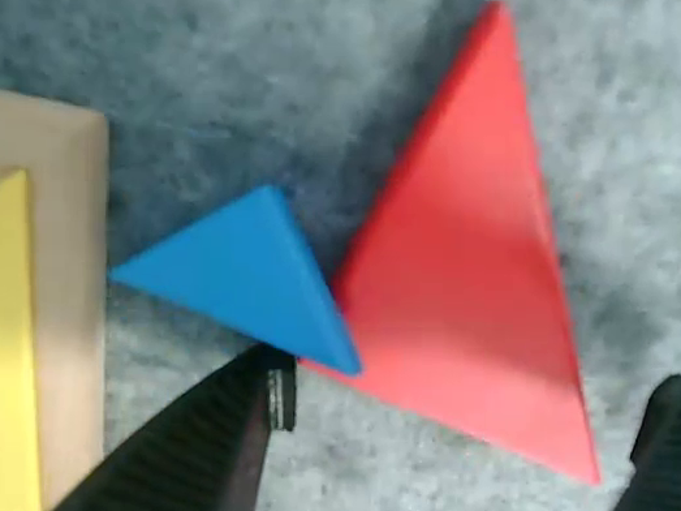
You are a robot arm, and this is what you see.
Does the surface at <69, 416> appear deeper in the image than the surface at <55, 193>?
Yes.
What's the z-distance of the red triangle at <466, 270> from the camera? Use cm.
Approx. 9.8 centimeters.
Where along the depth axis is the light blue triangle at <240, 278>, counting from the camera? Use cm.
Approx. 10.0 centimeters.
